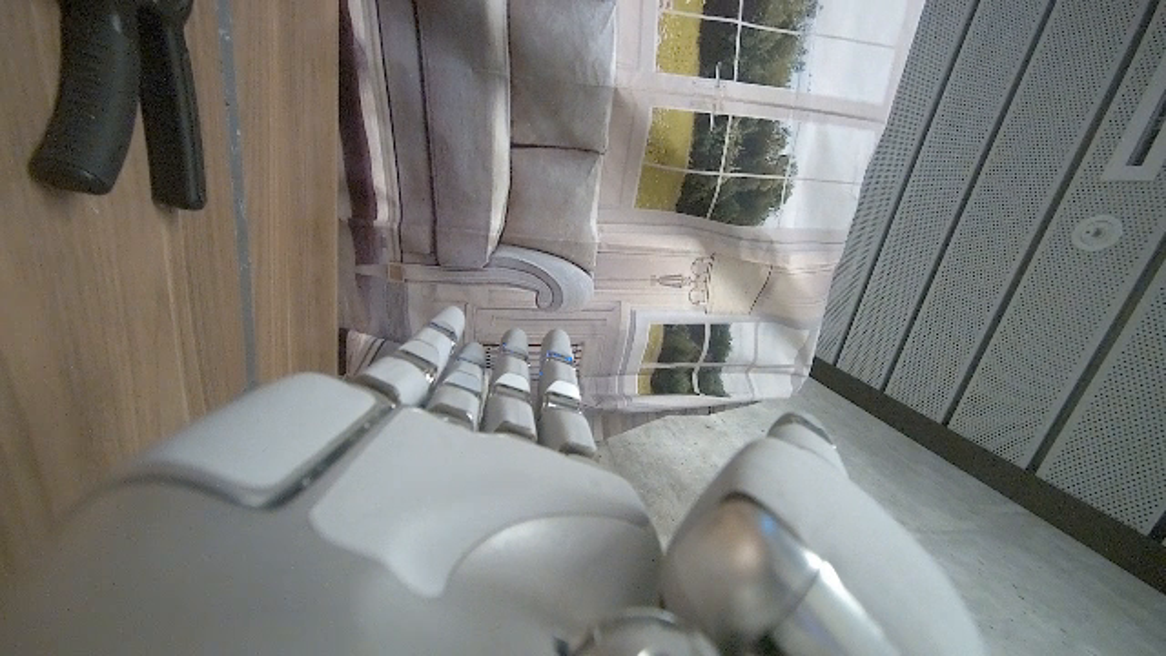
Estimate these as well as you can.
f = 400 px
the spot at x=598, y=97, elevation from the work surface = 35.0 centimetres
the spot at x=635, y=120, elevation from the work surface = 40.9 centimetres
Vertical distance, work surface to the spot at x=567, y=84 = 30.2 centimetres
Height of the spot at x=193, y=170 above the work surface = 2.2 centimetres
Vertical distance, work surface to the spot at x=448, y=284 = 16.1 centimetres
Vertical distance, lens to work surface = 19.5 centimetres
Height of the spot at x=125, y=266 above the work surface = 0.0 centimetres
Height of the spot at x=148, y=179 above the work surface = 0.0 centimetres
